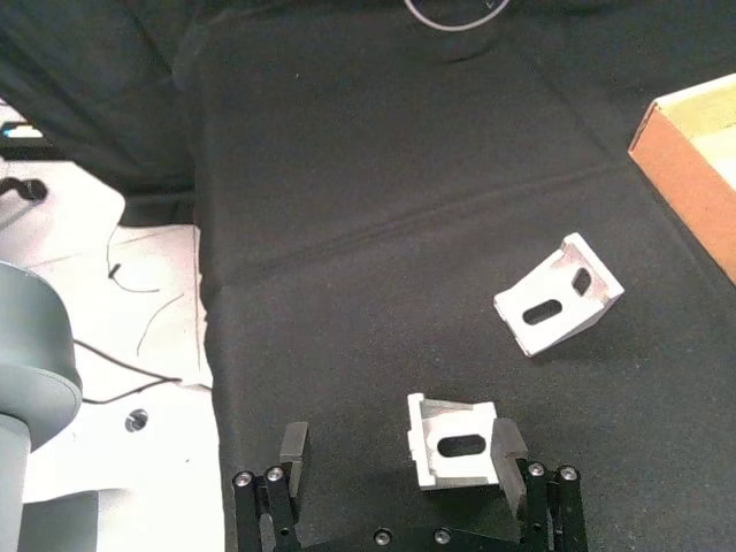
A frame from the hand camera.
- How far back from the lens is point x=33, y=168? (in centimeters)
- 140.3cm.
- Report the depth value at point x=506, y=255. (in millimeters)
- 255mm.
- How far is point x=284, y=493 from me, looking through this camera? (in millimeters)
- 129mm.
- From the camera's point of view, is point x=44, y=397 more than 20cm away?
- Yes.
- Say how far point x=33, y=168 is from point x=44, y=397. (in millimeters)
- 1461mm.
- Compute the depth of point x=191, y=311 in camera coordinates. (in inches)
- 43.5in.
